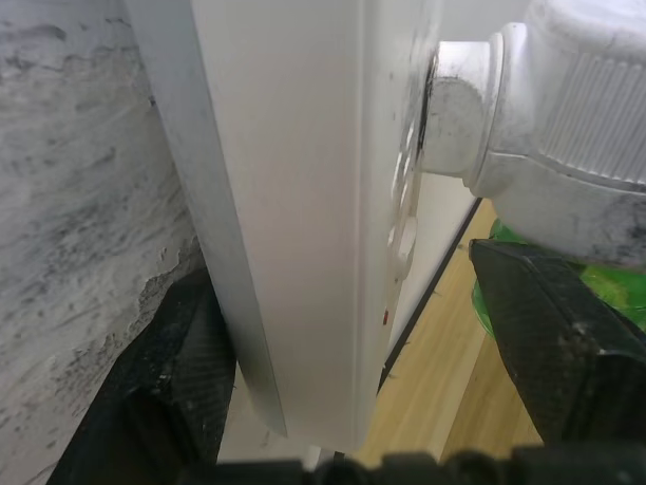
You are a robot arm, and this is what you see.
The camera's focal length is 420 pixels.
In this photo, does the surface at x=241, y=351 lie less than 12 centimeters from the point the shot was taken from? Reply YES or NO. YES
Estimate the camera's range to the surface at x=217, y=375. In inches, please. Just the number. 3.0
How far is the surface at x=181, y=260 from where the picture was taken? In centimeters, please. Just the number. 8.7
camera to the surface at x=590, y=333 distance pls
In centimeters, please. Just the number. 6.0
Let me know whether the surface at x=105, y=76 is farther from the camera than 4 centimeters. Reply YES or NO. YES
